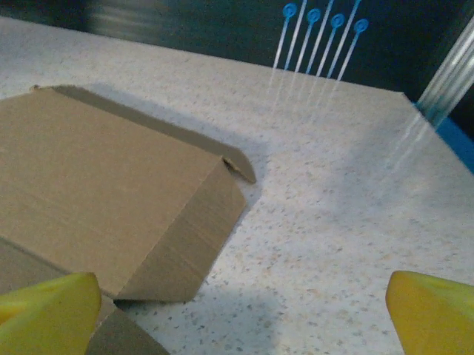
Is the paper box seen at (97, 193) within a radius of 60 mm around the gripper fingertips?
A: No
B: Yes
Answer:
A
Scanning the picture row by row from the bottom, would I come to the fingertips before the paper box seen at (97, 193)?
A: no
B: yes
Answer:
B
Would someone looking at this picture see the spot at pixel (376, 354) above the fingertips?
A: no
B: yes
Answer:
A
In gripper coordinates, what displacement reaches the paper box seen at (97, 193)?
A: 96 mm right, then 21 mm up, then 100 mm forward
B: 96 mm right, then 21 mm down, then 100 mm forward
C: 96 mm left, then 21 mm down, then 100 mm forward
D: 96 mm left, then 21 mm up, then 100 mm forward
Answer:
C
